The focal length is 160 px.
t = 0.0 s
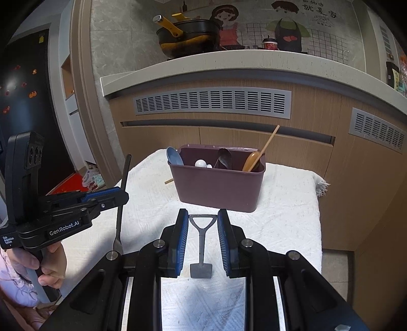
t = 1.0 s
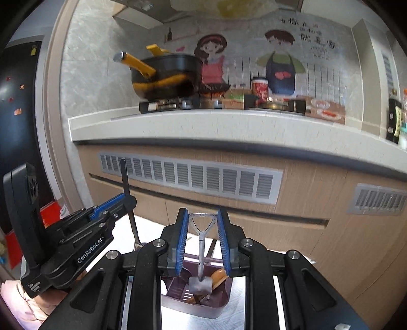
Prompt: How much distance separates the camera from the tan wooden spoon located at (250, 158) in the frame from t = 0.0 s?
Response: Somewhere near 12.0 in.

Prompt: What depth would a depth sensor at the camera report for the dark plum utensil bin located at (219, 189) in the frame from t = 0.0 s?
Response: The dark plum utensil bin located at (219, 189) in the frame from t = 0.0 s sits about 11.8 in away.

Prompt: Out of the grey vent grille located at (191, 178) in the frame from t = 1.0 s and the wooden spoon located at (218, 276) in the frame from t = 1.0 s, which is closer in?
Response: The wooden spoon is nearer.

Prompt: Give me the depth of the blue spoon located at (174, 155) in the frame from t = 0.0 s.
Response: Roughly 12.5 in.

